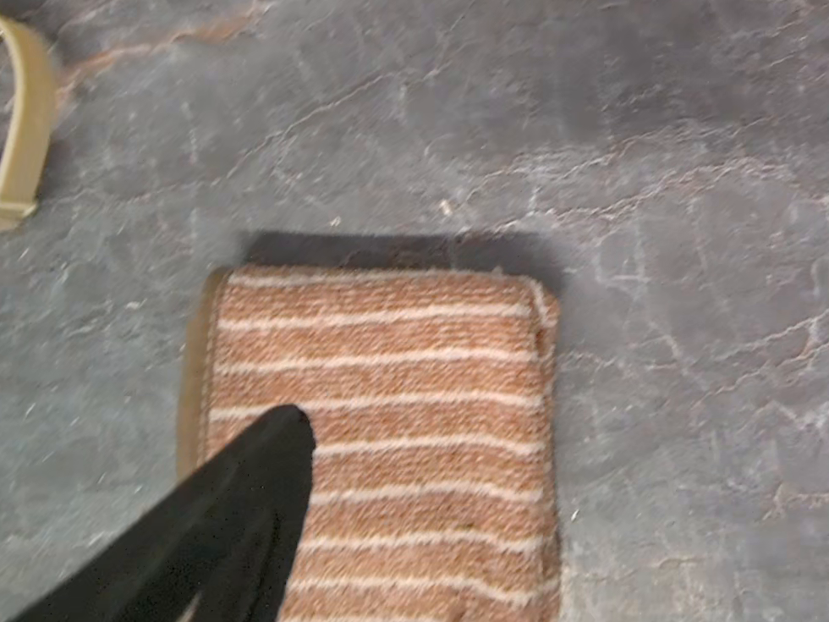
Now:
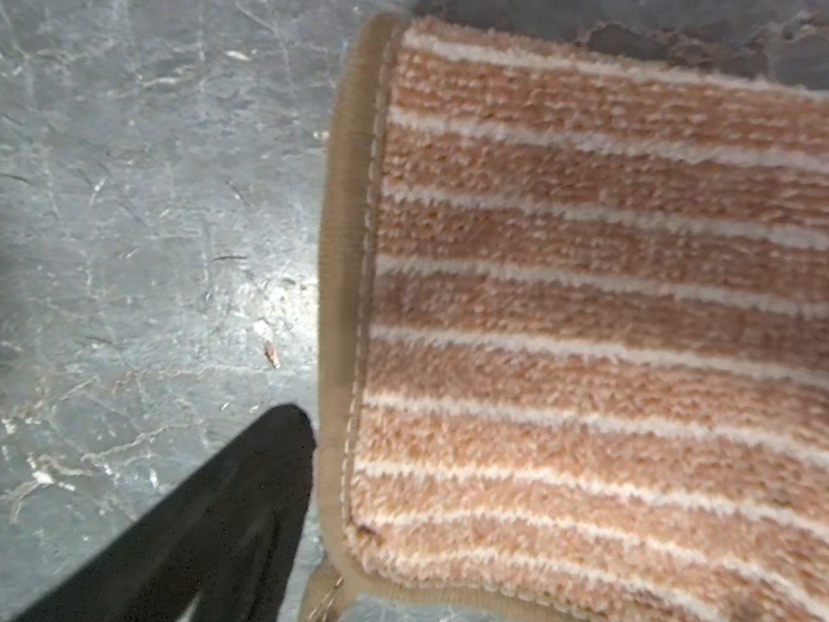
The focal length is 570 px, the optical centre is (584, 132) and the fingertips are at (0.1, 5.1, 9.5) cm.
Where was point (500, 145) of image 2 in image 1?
[282, 331]
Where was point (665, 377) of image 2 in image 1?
[391, 457]
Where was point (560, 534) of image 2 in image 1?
[341, 593]
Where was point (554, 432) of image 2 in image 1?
[325, 508]
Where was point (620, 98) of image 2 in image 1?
[349, 293]
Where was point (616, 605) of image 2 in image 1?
out of view
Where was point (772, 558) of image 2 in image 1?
[468, 568]
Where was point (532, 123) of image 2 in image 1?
[300, 315]
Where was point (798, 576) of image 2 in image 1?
[481, 574]
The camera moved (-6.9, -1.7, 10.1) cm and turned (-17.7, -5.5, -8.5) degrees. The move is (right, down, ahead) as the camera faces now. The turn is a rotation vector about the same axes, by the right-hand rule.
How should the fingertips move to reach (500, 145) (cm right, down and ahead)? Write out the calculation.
In image 1: (282, 331)
Lens distortion: small
Without the rotation = (282, 331) rotated by (17.7, 5.5, 8.5) degrees = (349, 105)
Parallax in x = 349 − 500 = -151 px
Pixels from centre = 349 − 584 = -235 px
Depth = (focal length × move right − pixels from centre × move ahead) ÷ parallax = (570 × (-6.9) − (-235) × 10.1) ÷ (-151) = (-3933 − (-2373.5)) ÷ (-151) = -1559.5 ÷ (-151) = 10.3 cm
Right of the camera = (x − centre x) × depth ÷ focal length = (500 − 584) × 10.3 ÷ 570 = -1.5 cm
Down from the camera = (y − centre y) × depth ÷ focal length = (145 − 132) × 10.3 ÷ 570 = 0.2 cm
Offset = (right, down, depth) − fingertips = (-1.5, 0.2, 10.3) − (0.1, 5.1, 9.5) = (-1.6, -4.9, 0.8) cm
Between the fingers? no
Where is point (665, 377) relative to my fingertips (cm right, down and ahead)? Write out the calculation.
In image 1: (391, 457)
Lens distortion: small
Without the rotation = (391, 457) rotated by (17.7, 5.5, 8.5) degrees = (440, 225)
Parallax in x = 440 − 665 = -225 px
Pixels from centre = 440 − 584 = -144 px
Depth = (focal length × move right − pixels from centre × move ahead) ÷ parallax = (570 × (-6.9) − (-144) × 10.1) ÷ (-225) = (-3933 − (-1454.4)) ÷ (-225) = -2478.6 ÷ (-225) = 11.0 cm
Right of the camera ≈ 1.6 cm
Down from the camera ≈ 4.4 cm
Offset = (right, down, depth) − fingertips = (1.6, 4.4, 11.0) − (0.1, 5.1, 9.5) = (1.5, -0.7, 1.5) cm
Between the fingers? no
